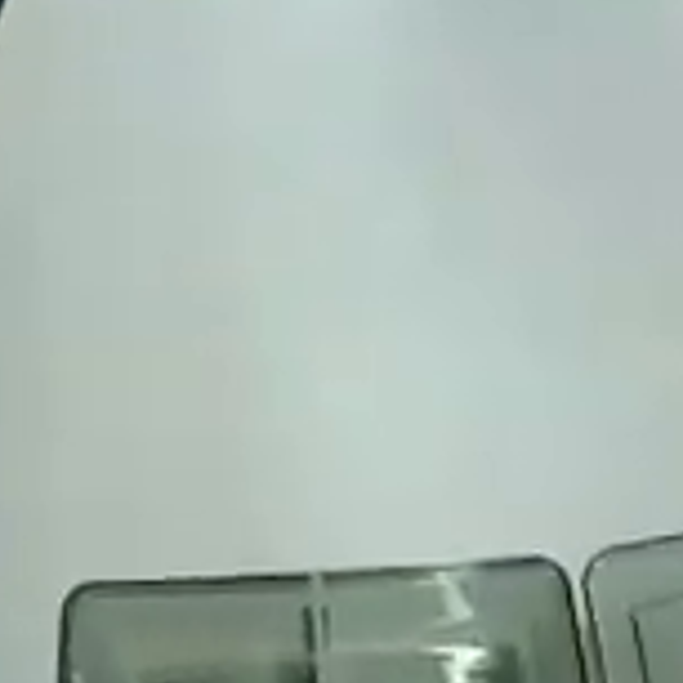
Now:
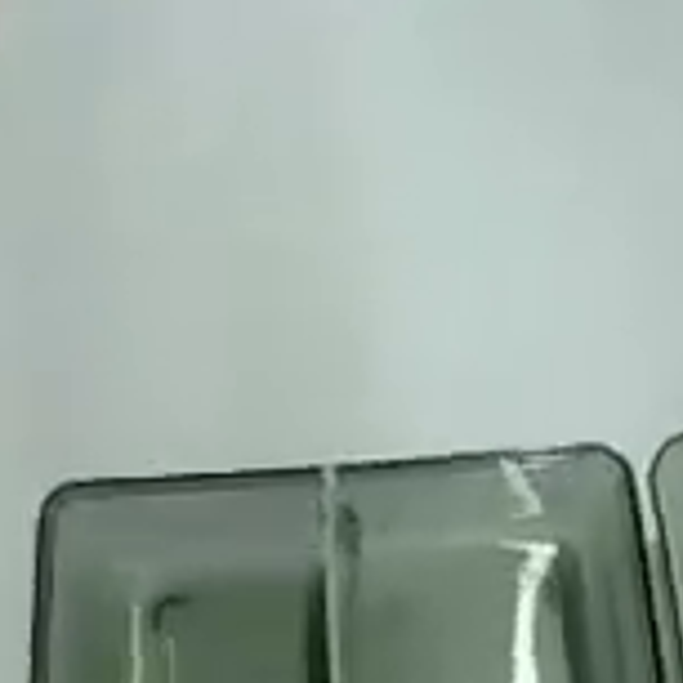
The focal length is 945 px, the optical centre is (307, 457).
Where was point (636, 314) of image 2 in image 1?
[567, 446]
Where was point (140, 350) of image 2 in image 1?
[126, 468]
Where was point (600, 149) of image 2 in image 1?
[536, 299]
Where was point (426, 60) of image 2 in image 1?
[383, 214]
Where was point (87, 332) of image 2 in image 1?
[77, 450]
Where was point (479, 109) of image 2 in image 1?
[430, 261]
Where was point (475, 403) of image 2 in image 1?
[426, 524]
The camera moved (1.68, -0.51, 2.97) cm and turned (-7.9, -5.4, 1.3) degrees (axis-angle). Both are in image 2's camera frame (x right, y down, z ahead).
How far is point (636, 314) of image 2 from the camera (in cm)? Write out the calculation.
Same point in image 1: (567, 446)
Lens distortion: too large to triangulate
Depth ≈ 23.8 cm
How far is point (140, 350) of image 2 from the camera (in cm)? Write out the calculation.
Same point in image 1: (126, 468)
Lens distortion: small
With the camera's turn undone = (126, 468) rotated by (7.9, 5.4, -1.3) degrees = (215, 341)
Shift in x = 215 − 140 = 75 px
Pixels from centre = 215 − 307 = -92 px
Depth = (focal length × move right − pixels from centre × move ahead) / shift = (945 × 1.68 − (-92) × 2.97) / 75 = (1587.6 − (-273.24)) / 75 = 1860.84 / 75 = 24.8 cm
